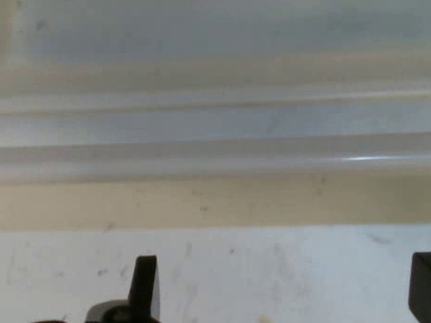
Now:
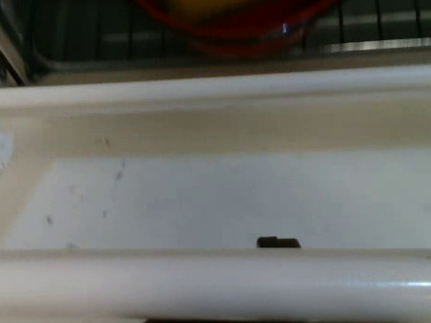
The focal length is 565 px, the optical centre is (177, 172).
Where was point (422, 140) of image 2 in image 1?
out of view
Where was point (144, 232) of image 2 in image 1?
[103, 6]
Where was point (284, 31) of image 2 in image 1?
out of view
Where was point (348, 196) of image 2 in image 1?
out of view
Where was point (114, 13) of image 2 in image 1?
out of view
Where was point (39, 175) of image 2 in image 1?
out of view
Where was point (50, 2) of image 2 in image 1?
out of view
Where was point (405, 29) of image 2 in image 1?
out of view
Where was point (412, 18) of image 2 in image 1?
out of view
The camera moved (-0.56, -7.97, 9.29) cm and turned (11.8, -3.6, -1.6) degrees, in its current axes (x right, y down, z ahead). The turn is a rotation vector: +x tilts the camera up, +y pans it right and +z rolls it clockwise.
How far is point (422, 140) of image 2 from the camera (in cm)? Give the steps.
Same point in image 1: out of view, so can't triangulate
Depth ≈ 37.7 cm
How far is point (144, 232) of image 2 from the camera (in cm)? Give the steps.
Same point in image 1: (103, 6)
Lens distortion: small
Corrected for the turn = (103, 6) rotated by (-11.8, 3.6, 1.6) degrees = (144, 126)
Parallax in y = 126 − 232 = -106 px
Pixels from centre = 126 − 172 = -46 px
Depth = (focal length × move down − pixels from centre × move ahead) / parallax = (565 × (-7.97) − (-46) × 9.29) / (-106) = (-4503.05 − (-427.34)) / (-106) = -4075.71 / (-106) = 38.5 cm
